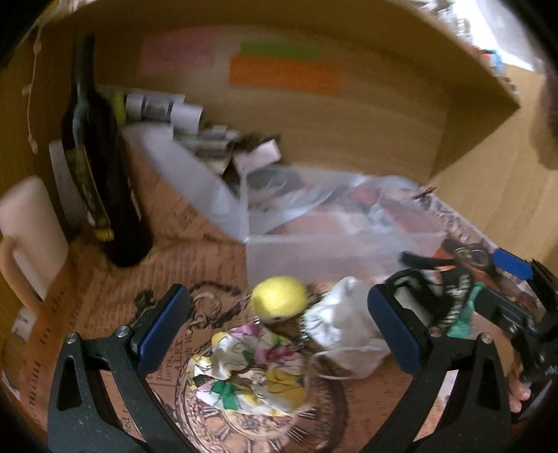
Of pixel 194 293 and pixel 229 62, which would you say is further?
pixel 229 62

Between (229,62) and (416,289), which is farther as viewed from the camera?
(229,62)

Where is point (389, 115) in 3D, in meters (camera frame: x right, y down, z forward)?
(0.239, -0.237, 0.372)

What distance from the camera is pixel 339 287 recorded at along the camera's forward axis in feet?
0.56

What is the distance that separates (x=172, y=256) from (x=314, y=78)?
37.3 centimetres

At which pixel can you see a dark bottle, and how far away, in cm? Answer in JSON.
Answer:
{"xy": [101, 173], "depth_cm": 16.1}

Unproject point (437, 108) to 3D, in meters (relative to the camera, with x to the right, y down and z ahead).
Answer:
(0.385, -0.285, 0.354)

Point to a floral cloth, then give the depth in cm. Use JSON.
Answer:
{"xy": [251, 373], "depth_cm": 14.1}

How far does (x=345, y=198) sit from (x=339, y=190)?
2.8 cm

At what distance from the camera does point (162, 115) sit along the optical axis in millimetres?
218

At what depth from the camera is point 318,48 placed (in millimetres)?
284

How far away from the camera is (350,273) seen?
0.23m

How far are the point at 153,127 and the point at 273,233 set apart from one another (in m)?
0.22

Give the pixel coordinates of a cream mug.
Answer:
(32, 223)

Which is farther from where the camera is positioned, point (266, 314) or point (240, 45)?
point (240, 45)

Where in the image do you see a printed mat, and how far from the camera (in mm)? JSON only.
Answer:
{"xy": [195, 251], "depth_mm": 251}

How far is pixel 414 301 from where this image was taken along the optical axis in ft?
0.49

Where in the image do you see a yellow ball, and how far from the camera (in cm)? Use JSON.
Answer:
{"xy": [279, 296], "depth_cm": 16.3}

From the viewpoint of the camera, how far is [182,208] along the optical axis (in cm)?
23.0

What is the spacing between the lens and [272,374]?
12.8cm

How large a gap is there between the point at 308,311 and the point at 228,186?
0.791 ft

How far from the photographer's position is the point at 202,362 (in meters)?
0.12
